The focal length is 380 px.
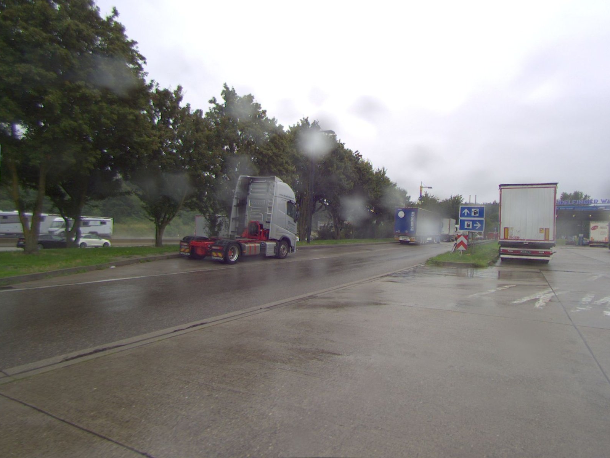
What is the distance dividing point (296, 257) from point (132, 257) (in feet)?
22.3

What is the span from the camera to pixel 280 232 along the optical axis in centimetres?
1885

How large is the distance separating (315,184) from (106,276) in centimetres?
2303

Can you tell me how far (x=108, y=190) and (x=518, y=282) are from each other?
18746 millimetres

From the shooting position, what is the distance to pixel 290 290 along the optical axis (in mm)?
8876

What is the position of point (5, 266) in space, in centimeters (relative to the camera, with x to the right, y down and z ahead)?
(-793, 95, 1033)

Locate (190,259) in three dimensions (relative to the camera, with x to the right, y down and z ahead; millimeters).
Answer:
(-4721, 1209, 15790)

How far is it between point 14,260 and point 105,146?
5221mm

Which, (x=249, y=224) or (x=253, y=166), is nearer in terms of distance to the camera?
(x=249, y=224)

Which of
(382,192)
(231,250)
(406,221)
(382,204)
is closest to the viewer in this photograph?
(231,250)

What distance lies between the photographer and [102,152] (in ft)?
54.4

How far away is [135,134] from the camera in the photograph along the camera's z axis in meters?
15.3

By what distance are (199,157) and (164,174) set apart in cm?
406

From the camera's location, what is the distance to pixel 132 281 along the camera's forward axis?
390 inches

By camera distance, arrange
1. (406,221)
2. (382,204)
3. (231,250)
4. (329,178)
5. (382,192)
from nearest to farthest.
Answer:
(231,250) < (329,178) < (406,221) < (382,192) < (382,204)

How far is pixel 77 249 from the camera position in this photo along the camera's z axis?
1514cm

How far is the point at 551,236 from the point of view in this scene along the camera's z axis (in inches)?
711

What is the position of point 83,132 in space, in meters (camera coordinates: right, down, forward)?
(-8.26, -3.46, 14.43)

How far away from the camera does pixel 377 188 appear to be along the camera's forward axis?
46.7 metres

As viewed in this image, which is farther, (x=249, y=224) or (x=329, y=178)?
(x=329, y=178)

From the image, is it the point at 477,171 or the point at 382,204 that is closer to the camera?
the point at 477,171

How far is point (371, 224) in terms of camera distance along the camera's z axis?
187 ft

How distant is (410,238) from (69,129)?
34.2m
